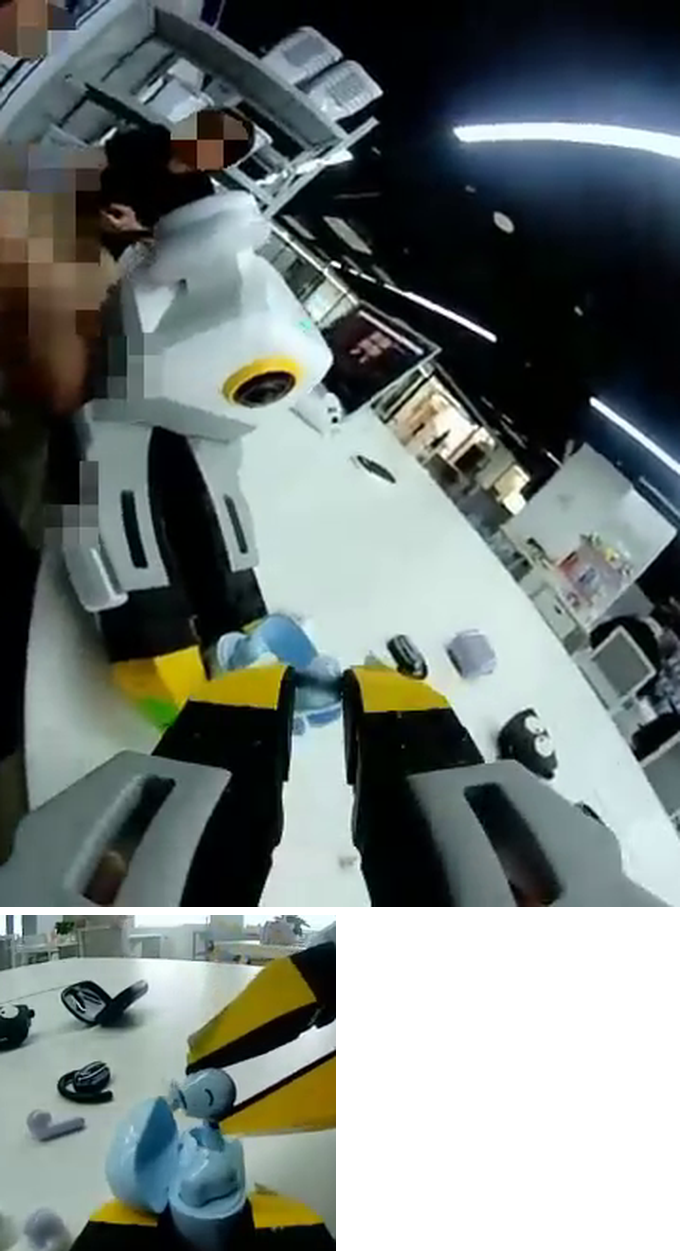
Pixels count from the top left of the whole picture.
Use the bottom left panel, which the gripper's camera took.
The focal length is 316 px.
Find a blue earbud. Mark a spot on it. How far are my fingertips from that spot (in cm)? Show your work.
Where the fingertips would meet: at (198, 1163), depth ~ 12.4 cm
Blue earbud: at (206, 1096), depth ~ 9.2 cm
Forward = object depth - fingertip depth = 9.2 - 12.4 = -3.2 cm
Right of the fingertips ~ 0.3 cm
Down from the fingertips ~ -3.4 cm
Total distance = sqrt(forward**2 + right**2 + down**2) = sqrt((-3.2)**2 + 0.3**2 + (-3.4)**2) = 4.7 cm
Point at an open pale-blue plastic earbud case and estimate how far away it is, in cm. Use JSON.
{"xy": [175, 1176], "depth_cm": 8.7}
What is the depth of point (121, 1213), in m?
0.08
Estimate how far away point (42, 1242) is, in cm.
8.8
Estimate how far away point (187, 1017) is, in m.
0.38
